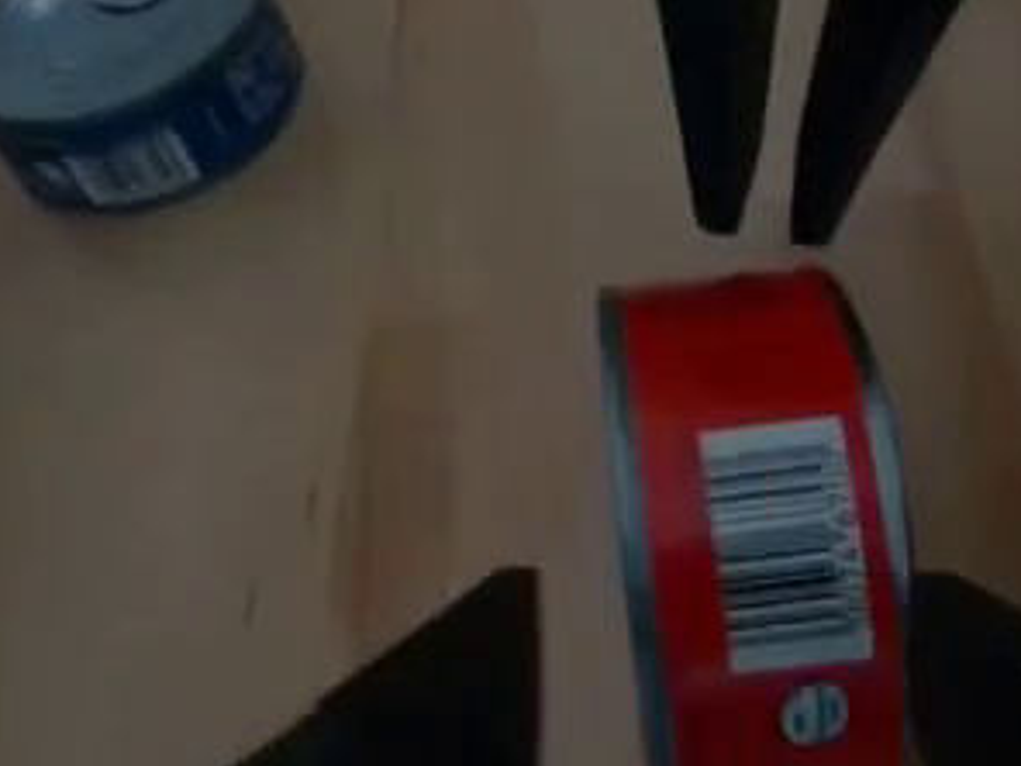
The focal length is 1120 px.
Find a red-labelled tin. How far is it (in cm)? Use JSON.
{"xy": [746, 405], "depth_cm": 13.5}
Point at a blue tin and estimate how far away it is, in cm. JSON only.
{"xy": [119, 50], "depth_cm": 27.5}
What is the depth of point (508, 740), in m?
0.089
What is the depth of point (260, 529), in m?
0.232
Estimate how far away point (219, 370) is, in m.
0.256
